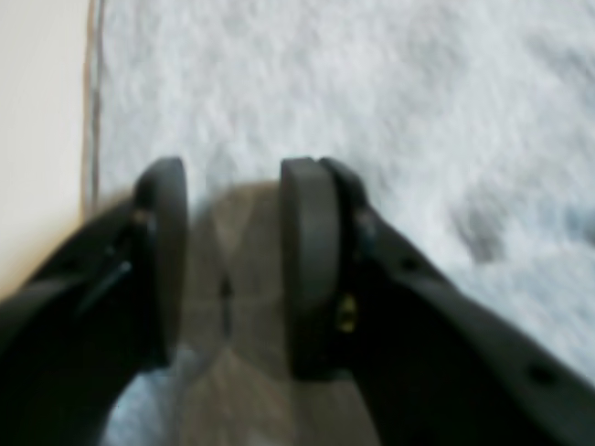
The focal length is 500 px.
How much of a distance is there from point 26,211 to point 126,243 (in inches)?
2.15

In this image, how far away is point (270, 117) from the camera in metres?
0.130

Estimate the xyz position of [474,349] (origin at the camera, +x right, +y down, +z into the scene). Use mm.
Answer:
(22, 16, 66)

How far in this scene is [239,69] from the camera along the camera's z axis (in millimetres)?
135

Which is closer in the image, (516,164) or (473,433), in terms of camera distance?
(473,433)

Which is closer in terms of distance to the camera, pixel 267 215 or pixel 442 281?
pixel 442 281

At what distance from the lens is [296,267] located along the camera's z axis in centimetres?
9.2

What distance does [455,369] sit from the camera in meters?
0.070

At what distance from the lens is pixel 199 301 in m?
0.115

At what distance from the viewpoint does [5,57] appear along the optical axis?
0.142 meters

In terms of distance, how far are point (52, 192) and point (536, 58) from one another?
132 mm

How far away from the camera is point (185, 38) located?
0.459 ft

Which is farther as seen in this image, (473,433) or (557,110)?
(557,110)

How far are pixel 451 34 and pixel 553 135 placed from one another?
3.8cm

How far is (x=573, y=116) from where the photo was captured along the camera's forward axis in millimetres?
129

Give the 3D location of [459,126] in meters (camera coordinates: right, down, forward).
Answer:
(0.040, -0.024, 0.128)

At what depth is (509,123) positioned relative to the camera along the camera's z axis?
0.420 feet

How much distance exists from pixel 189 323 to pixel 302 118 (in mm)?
59

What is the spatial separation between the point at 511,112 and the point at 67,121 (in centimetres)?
11.7

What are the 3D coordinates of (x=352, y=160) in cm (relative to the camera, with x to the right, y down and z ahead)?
(1.3, -1.6, 12.5)

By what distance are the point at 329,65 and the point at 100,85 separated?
6.5 centimetres
